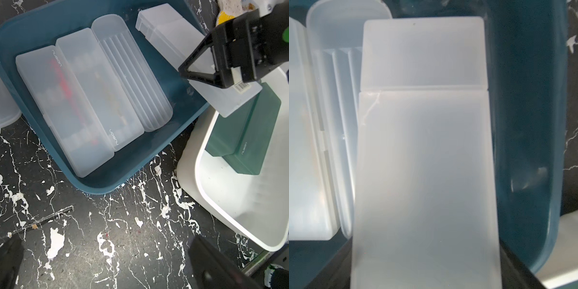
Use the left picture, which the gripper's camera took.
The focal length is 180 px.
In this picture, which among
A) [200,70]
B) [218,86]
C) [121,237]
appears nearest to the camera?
[218,86]

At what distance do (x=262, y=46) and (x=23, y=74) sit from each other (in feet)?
0.96

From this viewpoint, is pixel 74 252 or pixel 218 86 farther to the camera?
pixel 74 252

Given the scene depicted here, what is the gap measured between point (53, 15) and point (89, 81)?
9.8 cm

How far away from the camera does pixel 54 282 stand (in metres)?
0.24

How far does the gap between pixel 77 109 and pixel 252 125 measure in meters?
0.35

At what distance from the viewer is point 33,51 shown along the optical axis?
241 millimetres

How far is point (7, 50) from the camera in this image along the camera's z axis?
0.21 m

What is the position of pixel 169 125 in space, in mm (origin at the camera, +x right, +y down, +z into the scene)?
(40, -32, 337)

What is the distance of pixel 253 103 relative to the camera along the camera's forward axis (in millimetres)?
429

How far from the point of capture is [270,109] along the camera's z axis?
17.76 inches

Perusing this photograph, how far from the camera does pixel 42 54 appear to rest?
247 millimetres

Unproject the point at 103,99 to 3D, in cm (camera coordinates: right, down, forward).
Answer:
(-7.0, -6.9, 29.0)

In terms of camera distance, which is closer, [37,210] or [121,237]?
[37,210]

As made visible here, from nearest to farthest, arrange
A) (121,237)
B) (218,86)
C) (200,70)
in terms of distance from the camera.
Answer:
1. (218,86)
2. (200,70)
3. (121,237)

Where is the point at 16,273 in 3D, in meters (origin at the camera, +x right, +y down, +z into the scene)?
(-0.059, 0.056, 0.073)

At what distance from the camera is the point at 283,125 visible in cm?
53.2

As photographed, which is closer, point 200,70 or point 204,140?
point 200,70

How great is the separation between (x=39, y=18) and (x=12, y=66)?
0.07 meters

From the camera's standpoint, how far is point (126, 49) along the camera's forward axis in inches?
12.80

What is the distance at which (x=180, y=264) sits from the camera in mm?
361

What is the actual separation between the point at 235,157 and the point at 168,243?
19.9cm

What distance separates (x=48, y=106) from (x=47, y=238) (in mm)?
185
